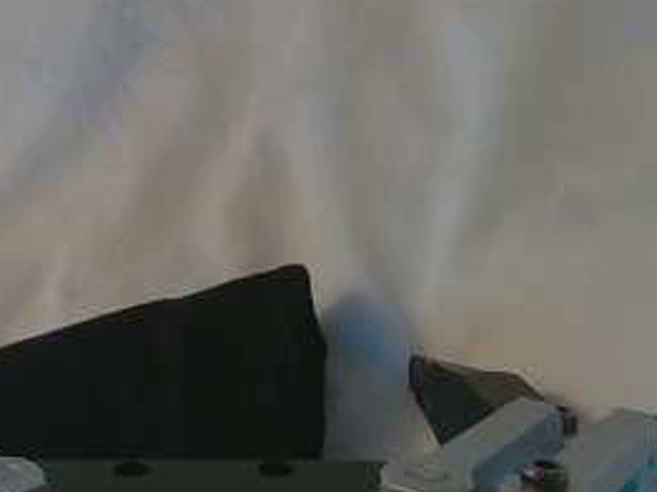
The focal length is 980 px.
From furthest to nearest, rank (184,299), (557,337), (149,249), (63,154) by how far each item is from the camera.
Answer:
(63,154) → (149,249) → (184,299) → (557,337)

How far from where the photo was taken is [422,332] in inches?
8.83

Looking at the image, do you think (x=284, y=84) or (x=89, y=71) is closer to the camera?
(x=284, y=84)

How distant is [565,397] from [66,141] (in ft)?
0.60

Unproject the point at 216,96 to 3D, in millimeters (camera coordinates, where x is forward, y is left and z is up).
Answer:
(295, 34, 45)

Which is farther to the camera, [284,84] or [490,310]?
[284,84]

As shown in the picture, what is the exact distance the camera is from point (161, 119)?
0.30m

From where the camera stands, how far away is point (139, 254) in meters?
0.28

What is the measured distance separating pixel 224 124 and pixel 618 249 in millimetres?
119

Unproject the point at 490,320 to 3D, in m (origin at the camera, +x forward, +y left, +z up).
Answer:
(0.219, -0.033, -0.015)

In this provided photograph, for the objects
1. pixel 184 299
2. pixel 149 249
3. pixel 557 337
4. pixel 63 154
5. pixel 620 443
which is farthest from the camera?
pixel 63 154

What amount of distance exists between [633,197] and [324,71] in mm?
95

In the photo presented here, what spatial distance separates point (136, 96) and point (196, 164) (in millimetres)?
44

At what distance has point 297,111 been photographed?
27.5cm

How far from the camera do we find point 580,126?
0.23 metres

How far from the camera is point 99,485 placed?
0.460ft

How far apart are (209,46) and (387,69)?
0.226ft

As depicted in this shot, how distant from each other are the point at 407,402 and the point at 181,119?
122mm

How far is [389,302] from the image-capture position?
9.12 inches

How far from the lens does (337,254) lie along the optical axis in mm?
244

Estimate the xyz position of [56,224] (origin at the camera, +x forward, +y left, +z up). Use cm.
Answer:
(29.9, 8.4, 0.6)

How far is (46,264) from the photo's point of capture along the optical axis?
11.45 inches
